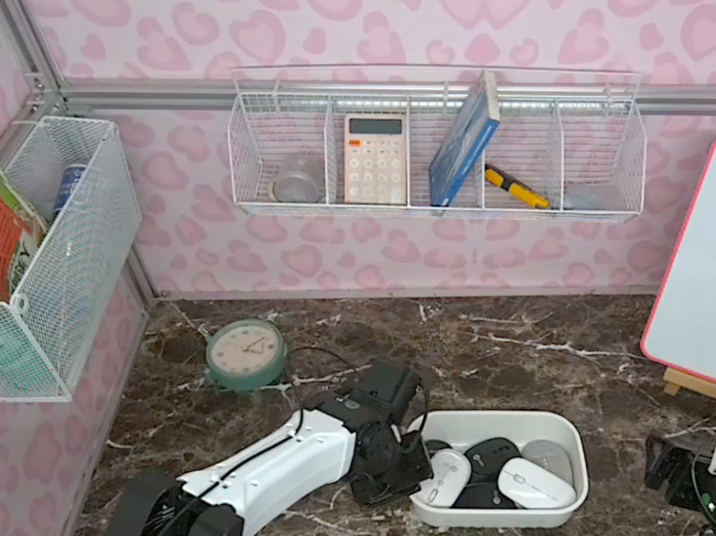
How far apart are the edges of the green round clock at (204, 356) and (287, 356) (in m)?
0.134
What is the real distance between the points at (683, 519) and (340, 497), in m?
0.485
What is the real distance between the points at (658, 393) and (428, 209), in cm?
46.8
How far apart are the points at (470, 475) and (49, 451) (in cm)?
61.2
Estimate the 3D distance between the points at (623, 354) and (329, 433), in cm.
65.6
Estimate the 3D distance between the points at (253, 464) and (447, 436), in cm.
50.0
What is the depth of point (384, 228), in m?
1.175
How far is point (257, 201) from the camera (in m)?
0.997
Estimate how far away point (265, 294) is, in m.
1.265
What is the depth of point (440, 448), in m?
0.980
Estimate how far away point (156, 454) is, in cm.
102.7
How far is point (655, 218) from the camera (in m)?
1.156
